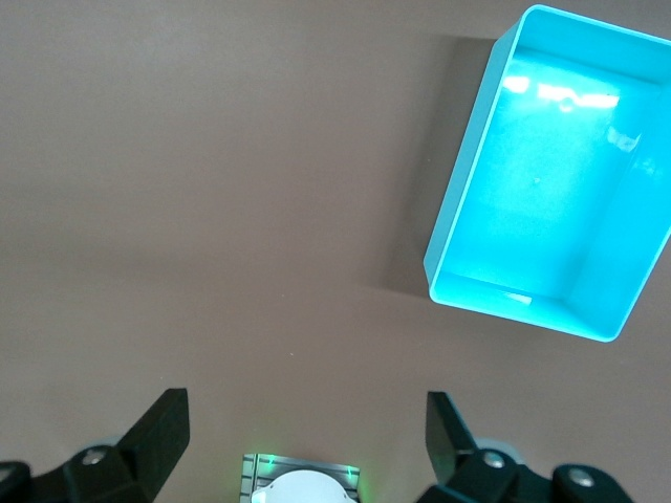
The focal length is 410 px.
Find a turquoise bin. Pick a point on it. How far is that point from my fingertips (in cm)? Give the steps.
Where the fingertips would meet: at (311, 400), depth ≈ 16.4 cm
Turquoise bin: at (550, 231), depth ≈ 55.6 cm
Ahead = object depth − fingertip depth = 55.6 − 16.4 = 39.2 cm
Right of the fingertips ≈ 30.4 cm
Down from the fingertips ≈ -9.0 cm
Total distance = √(ahead² + right² + down²) = √(39.2² + 30.4² + (-9.0)²) = 50.4 cm
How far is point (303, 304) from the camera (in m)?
0.59
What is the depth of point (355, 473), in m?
0.68
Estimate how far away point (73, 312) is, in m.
0.60
